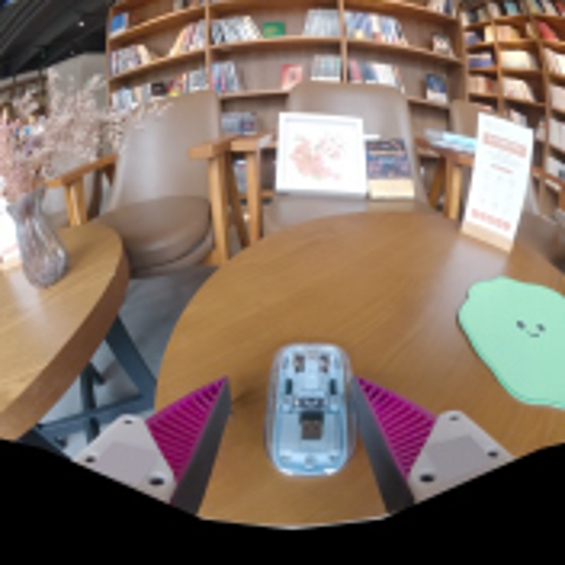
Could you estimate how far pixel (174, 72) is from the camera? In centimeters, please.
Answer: 156.8
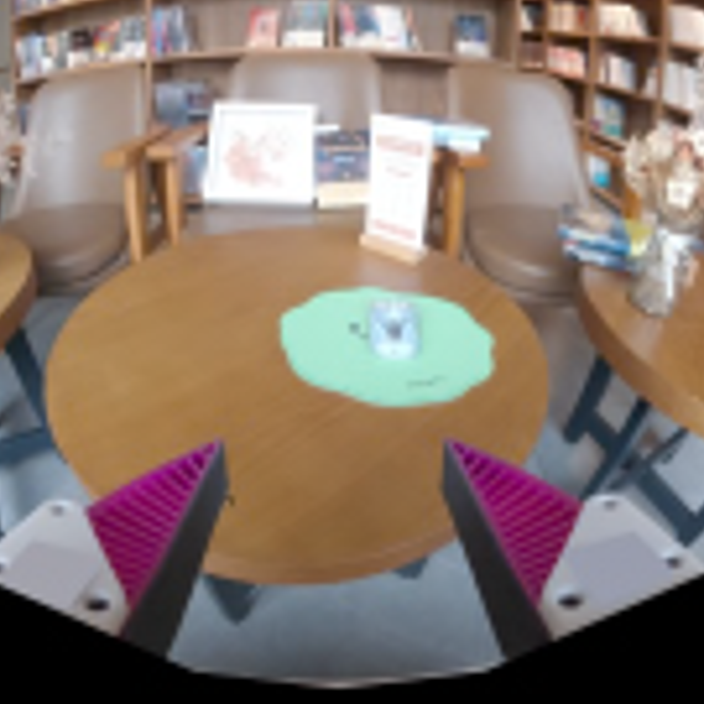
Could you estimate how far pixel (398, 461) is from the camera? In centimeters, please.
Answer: 40.0
